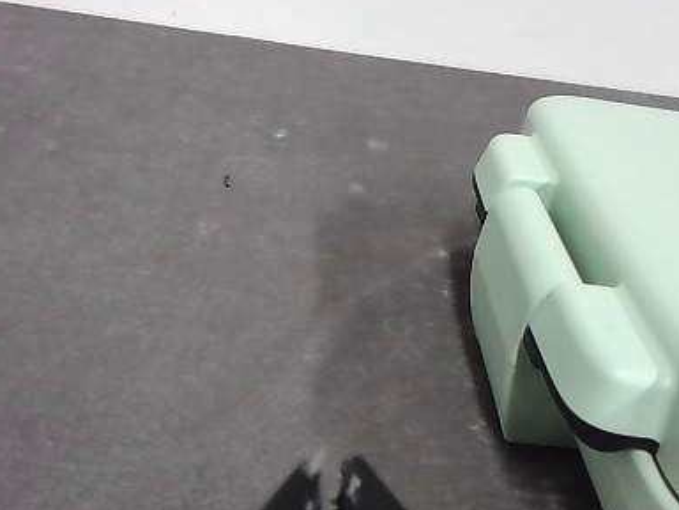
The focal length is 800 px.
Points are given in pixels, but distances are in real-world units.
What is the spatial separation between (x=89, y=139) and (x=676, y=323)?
0.36m

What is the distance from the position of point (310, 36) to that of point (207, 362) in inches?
17.44

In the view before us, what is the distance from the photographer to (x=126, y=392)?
29.8cm

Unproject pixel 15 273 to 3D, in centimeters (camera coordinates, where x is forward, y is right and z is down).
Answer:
(35.2, -14.2, 0.8)

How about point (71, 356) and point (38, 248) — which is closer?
point (71, 356)

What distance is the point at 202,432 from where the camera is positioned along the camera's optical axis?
28.6 centimetres

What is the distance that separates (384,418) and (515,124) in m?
0.36

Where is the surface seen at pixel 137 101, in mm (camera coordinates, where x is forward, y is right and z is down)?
(537, -134, -101)

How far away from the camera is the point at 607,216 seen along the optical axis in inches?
11.48

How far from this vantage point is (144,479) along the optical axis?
0.26 meters

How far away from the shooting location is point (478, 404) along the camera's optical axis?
323 millimetres

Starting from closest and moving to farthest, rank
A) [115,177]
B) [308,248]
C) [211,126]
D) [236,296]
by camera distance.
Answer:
[236,296] → [308,248] → [115,177] → [211,126]

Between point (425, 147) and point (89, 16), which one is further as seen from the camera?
point (89, 16)

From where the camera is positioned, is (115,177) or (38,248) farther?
(115,177)

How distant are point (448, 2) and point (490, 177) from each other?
383 mm

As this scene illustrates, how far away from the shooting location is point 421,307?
14.91 inches

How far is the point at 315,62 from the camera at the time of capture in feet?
2.19

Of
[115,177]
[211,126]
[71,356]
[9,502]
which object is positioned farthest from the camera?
[211,126]

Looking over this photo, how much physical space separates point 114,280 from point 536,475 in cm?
19.8

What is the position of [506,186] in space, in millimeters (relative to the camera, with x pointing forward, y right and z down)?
(335, 69, -28)

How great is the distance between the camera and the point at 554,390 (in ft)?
0.79

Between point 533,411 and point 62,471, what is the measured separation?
16.5 centimetres

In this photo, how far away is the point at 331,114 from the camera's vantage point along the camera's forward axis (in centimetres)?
57.2
